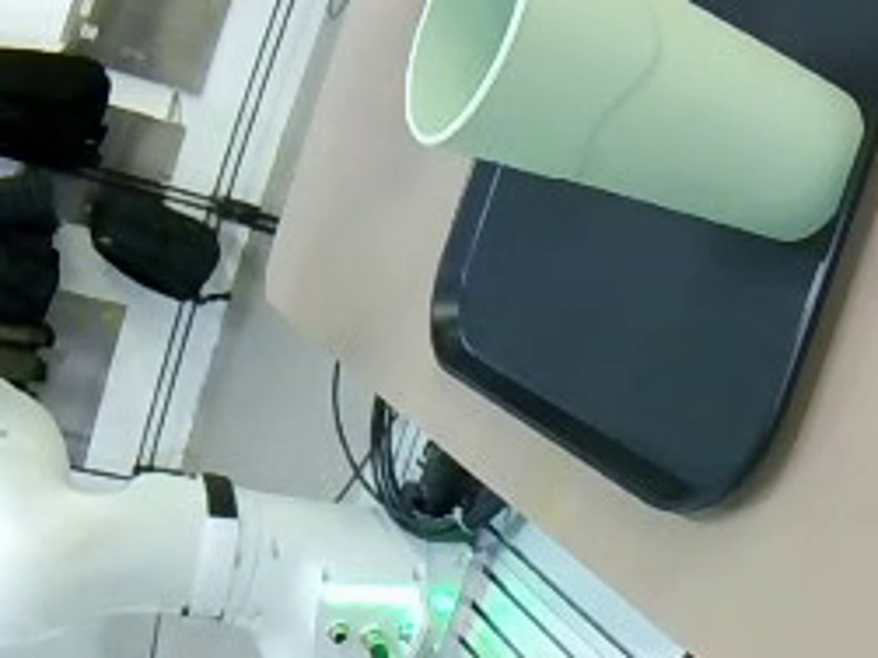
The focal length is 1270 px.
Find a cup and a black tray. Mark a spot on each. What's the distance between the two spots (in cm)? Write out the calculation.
Cup: pixel (561, 68), depth ≈ 39.1 cm
Black tray: pixel (638, 330), depth ≈ 57.9 cm
Difference across the image ≈ 7.4 cm
Depth difference = 57.9 − 39.1 = 18.8 cm
Total distance = √(difference across the image² + depth difference²) = √(7.4² + 18.8²) = 20.2 cm
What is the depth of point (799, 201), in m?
0.47
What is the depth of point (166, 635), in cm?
435.9
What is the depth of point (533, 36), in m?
0.38
